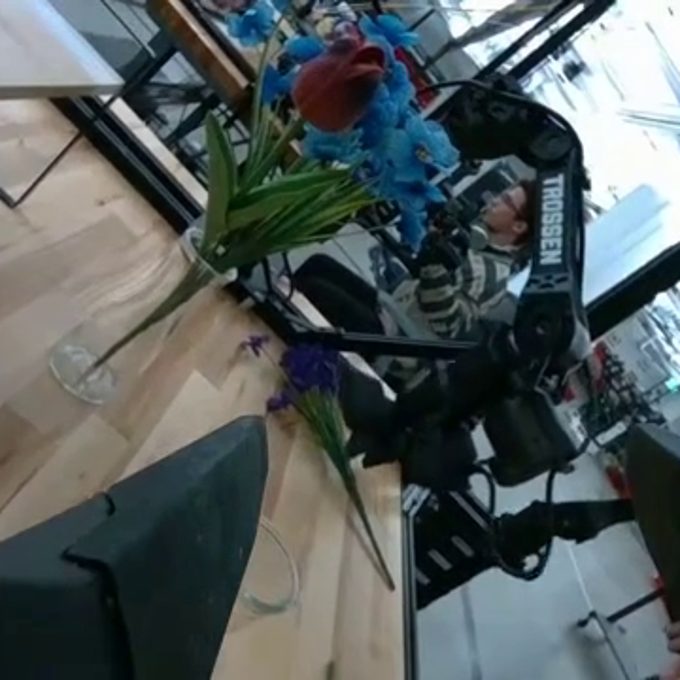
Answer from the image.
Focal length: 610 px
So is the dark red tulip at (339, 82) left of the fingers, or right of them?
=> Left!
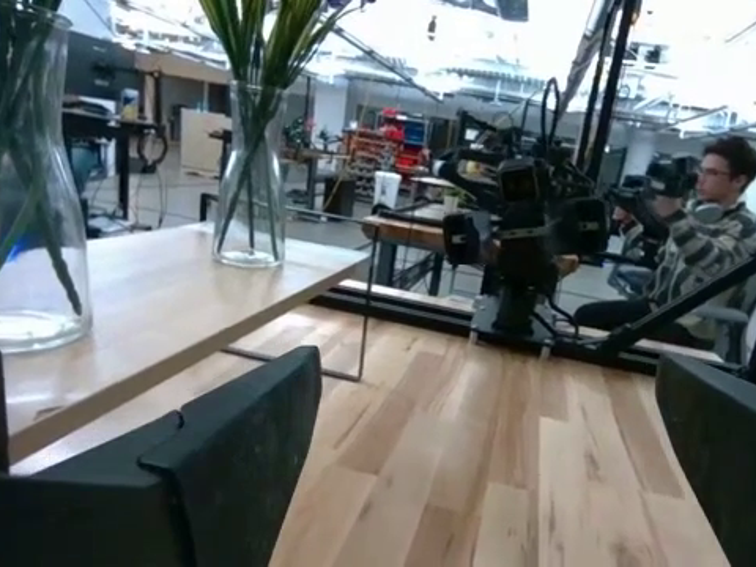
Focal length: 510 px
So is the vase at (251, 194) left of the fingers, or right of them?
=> Left!
